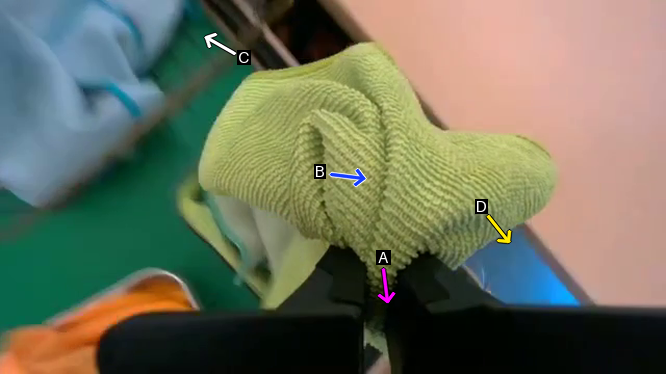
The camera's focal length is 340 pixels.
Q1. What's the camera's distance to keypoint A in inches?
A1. 3.2 inches

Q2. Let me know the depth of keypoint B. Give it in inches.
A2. 3.4 inches

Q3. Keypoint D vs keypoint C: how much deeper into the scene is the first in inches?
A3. 3.6 inches

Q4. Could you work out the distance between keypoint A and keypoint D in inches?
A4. 17.9 inches

